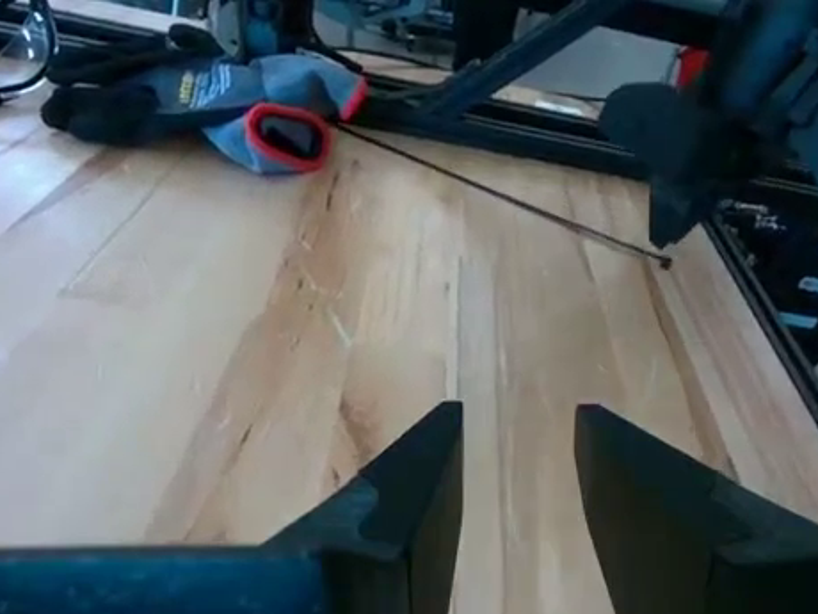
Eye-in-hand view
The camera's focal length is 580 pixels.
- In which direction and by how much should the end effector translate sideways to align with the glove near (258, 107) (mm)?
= left 143
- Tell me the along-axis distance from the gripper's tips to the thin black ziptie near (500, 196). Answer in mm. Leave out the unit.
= 349
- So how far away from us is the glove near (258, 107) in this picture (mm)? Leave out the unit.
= 359
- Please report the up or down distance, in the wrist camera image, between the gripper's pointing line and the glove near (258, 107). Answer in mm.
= up 61
